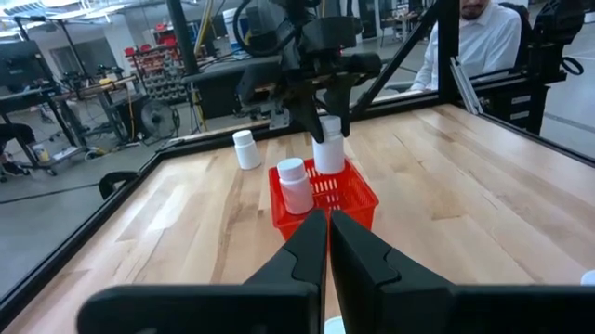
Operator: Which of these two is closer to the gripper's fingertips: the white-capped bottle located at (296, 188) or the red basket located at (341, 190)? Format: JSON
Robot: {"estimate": "white-capped bottle"}
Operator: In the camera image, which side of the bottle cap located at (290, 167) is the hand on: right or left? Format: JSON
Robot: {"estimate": "right"}
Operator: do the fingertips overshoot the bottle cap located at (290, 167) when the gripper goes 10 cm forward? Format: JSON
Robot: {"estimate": false}
